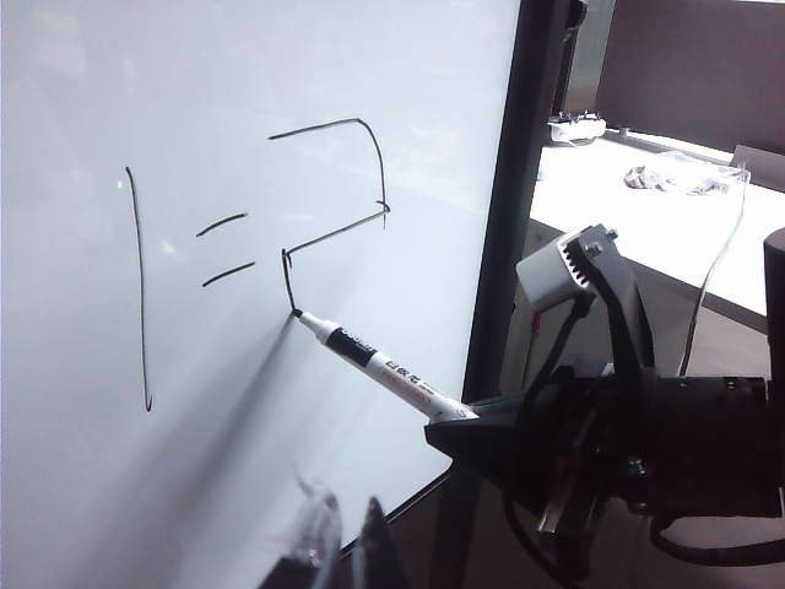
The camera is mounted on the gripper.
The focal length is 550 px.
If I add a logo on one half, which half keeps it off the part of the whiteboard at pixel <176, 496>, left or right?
Right.
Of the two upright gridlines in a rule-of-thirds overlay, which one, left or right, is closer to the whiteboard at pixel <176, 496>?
Left.
